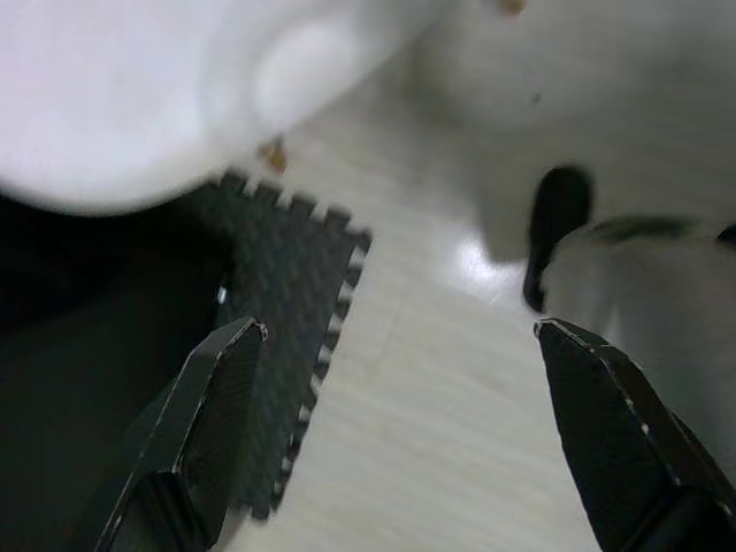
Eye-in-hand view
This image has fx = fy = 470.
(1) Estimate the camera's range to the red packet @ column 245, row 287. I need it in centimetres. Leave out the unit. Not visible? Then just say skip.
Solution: skip
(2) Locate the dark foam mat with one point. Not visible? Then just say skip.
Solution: column 288, row 299
